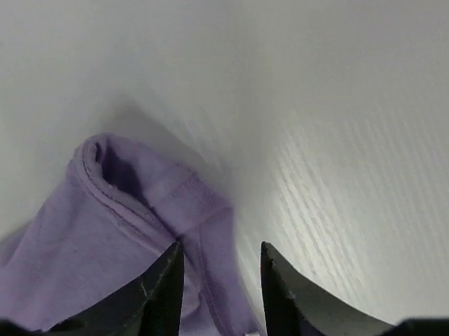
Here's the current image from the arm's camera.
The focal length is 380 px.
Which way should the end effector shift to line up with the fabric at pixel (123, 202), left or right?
left

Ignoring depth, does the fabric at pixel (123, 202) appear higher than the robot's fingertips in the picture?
yes

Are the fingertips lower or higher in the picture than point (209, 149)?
lower

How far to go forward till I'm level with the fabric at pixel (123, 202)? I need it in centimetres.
~2.6 cm

